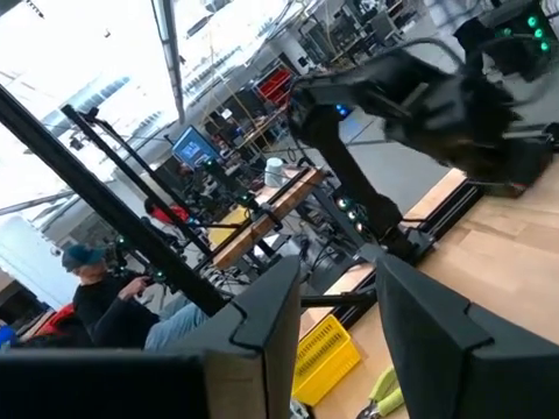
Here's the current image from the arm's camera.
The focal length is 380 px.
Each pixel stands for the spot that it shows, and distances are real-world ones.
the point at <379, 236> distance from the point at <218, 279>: 4.7 feet
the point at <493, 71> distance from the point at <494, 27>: 1.3 feet
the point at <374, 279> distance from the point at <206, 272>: 4.6 feet
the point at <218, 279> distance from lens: 6.8 feet
